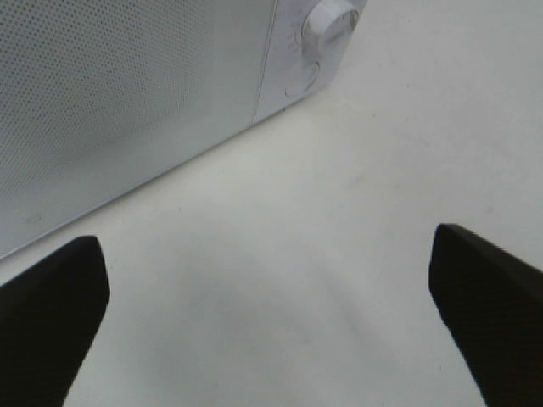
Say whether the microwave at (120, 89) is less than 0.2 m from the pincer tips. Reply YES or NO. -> YES
